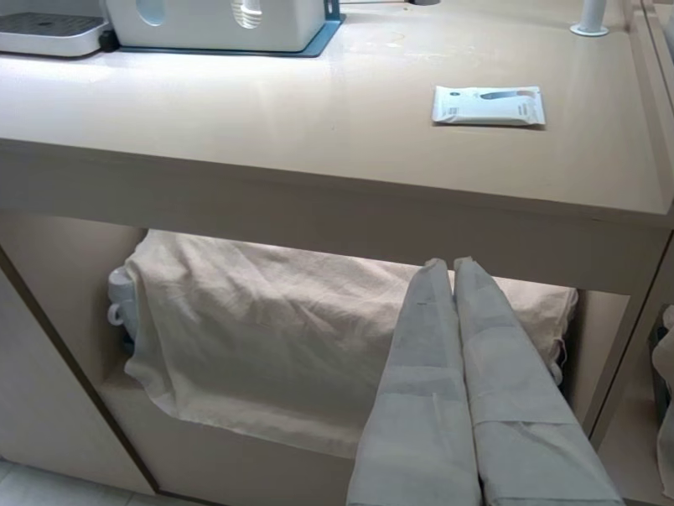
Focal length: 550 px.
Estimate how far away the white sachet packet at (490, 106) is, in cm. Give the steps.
Physical span ≈ 12.4 cm
Opposite edges: (433, 106), (542, 106)
Span in pixels = 542 − 433 = 109 px
Depth = focal length × physical span / span in pixels = 550 × 12.4 / 109 = 62.6 cm
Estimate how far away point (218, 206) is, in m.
0.589
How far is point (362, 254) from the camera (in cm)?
58.8
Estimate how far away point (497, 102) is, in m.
0.629
